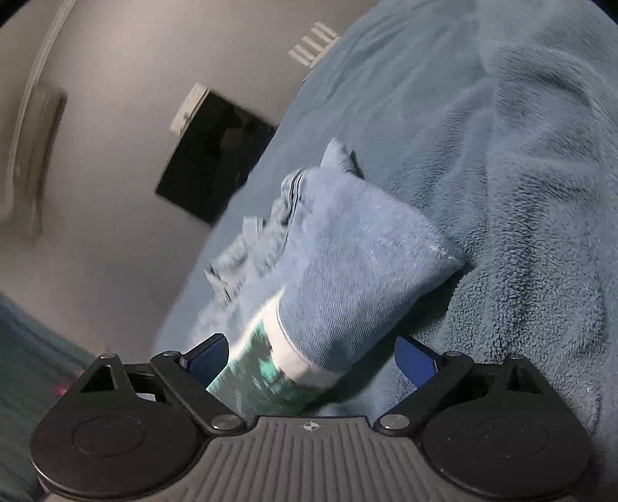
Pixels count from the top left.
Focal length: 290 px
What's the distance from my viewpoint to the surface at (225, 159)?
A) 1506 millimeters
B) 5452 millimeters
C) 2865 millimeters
A) 1506 millimeters
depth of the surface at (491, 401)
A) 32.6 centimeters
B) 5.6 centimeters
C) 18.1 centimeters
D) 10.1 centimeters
B) 5.6 centimeters
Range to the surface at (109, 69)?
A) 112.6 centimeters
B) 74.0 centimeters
A) 112.6 centimeters
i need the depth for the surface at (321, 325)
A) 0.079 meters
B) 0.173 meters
B) 0.173 meters
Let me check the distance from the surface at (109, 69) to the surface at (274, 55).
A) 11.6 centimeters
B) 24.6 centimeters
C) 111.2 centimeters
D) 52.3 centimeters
C) 111.2 centimeters
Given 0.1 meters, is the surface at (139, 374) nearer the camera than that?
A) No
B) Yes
B) Yes
